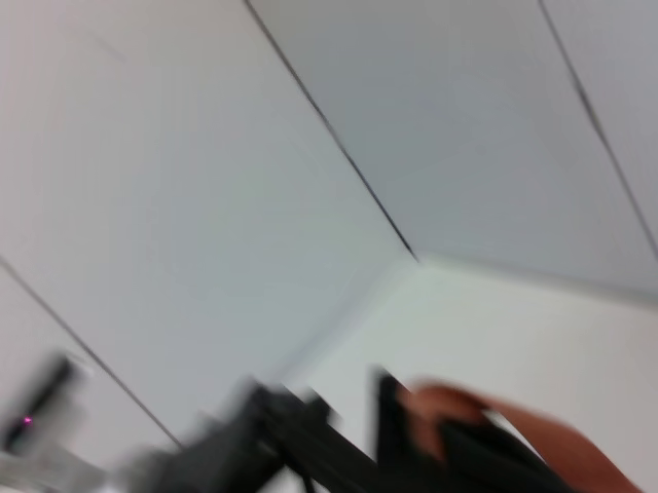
<question>Could you tell me how far apart the point at (549, 231) and the point at (600, 123) really are, in millimeters? Roughly is fine.</question>
<answer>182 mm</answer>
<question>Depth estimate for the point at (398, 306), please. (in millimeters) Roughly is fine.</question>
<answer>903 mm</answer>
<question>Do you think the point at (467, 119) or the point at (361, 351) is closer to the camera?</question>
<answer>the point at (467, 119)</answer>
